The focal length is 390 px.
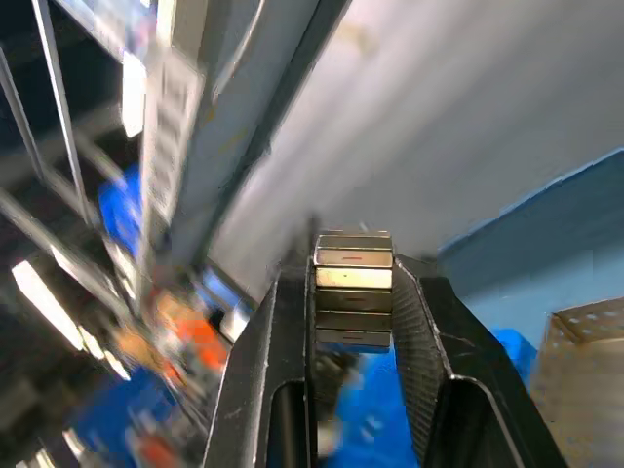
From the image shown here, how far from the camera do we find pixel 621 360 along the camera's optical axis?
0.949ft

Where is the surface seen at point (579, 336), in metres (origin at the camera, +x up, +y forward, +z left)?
(-0.088, 0.324, -0.233)

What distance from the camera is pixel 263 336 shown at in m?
0.068

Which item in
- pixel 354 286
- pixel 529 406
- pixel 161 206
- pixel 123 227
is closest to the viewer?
pixel 529 406

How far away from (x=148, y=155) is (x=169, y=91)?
0.426 ft

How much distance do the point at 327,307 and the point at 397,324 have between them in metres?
0.018

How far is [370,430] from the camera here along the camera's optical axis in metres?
0.423

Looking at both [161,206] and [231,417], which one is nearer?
[231,417]

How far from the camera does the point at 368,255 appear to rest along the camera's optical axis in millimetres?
95

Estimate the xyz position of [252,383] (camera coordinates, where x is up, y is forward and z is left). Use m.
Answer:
(-0.024, 0.060, 0.009)

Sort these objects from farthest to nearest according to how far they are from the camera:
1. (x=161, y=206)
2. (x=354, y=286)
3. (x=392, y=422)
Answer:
(x=161, y=206), (x=392, y=422), (x=354, y=286)

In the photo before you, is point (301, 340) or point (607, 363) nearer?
point (301, 340)

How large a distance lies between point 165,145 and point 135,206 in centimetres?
33.0

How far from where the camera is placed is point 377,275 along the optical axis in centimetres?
9.2

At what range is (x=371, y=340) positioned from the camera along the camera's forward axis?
99mm

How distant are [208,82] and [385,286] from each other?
0.975 ft

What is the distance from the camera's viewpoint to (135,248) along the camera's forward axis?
806mm

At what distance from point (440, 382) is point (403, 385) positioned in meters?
0.019

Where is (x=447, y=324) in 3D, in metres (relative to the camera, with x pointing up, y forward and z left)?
(-0.016, 0.066, -0.024)

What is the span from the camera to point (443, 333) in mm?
65

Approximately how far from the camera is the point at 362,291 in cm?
9.3

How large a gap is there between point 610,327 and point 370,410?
261 mm

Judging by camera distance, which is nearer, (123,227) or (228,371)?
(228,371)
